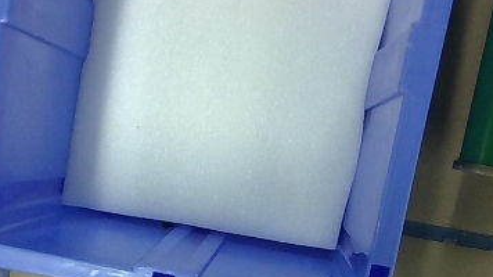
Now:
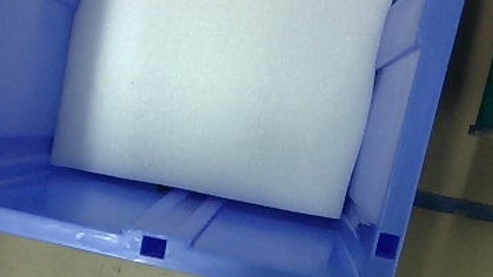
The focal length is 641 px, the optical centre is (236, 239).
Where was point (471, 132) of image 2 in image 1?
[455, 166]
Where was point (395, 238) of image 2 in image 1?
[385, 269]
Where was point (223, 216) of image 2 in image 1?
[226, 250]
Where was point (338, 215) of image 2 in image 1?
[334, 246]
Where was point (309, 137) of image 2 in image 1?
[304, 174]
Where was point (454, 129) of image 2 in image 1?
[440, 163]
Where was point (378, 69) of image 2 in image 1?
[367, 110]
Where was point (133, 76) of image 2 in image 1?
[139, 121]
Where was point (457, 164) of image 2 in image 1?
[445, 195]
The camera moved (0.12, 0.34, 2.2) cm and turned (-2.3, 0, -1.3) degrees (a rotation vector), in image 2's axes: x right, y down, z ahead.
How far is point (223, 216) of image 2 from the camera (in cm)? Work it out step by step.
Match in image 1: (226, 250)
Lens distortion: small
With the camera's turn undone = (226, 250) rotated by (2.3, 0, 1.3) degrees = (226, 224)
Shift in y = 224 − 216 = 8 px, too small to triangulate
Depth ≈ 34.7 cm
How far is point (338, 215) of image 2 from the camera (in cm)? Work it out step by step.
Match in image 1: (334, 246)
Lens distortion: small
With the camera's turn undone = (334, 246) rotated by (2.3, 0, 1.3) degrees = (334, 222)
Shift in y = 222 − 215 = 7 px, too small to triangulate
Depth ≈ 36.6 cm
